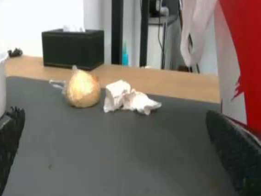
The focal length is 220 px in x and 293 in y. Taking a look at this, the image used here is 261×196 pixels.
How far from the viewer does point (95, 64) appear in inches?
31.61

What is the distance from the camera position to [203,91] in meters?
0.616

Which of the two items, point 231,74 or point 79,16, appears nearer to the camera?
point 231,74

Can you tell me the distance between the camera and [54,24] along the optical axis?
91.2 cm

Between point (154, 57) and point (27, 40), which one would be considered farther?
point (154, 57)

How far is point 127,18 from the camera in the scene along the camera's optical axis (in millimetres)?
1365

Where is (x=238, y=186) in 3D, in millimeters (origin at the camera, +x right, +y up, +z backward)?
(48, -30, -106)

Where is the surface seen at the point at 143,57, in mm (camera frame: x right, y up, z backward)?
(80, 207, -1569)

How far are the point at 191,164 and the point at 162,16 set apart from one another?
1.874 meters

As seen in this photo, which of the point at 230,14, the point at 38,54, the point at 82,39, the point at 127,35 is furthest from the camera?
the point at 127,35

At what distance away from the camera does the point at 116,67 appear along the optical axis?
2.714 ft

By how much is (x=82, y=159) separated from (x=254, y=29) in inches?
9.63

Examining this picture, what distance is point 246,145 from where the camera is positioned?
0.102 m

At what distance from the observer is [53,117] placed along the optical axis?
449 mm

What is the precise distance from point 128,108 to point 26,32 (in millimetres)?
705

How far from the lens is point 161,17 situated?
2074 millimetres

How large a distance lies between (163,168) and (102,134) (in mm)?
124
